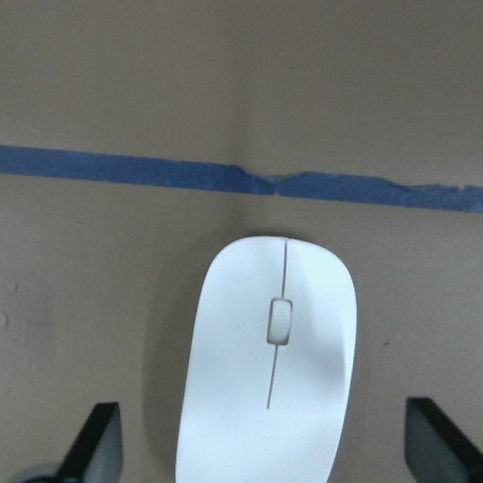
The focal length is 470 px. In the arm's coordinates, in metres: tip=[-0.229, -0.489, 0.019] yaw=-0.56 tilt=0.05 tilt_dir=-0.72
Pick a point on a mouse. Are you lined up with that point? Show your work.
Mouse: at (274, 346)
Going straight down, the gripper lands at: (257, 401)
Offset right in the picture ≈ 0.005 m
Offset up in the picture ≈ 0.020 m
Picture right, in the arm's axes = (cos(yaw), sin(yaw)) = (cos(-0.56), sin(-0.56)) = (0.847, -0.531)
Picture up, in the arm's axes = (-sin(yaw), cos(yaw)) = (0.531, 0.847)
Move = offset right · picture right + offset up · picture up = 0.005 · (0.847, -0.531) + 0.020 · (0.531, 0.847) = (0.015, 0.014) m
Target = tip + move = (-0.229, -0.489) + (0.015, 0.014) = (-0.214, -0.475) m
Length of the move = √(0.015² + 0.014²) = 0.021 m
Lined up (within 0.02 m)? 0.021 ≥ 0.02, so no
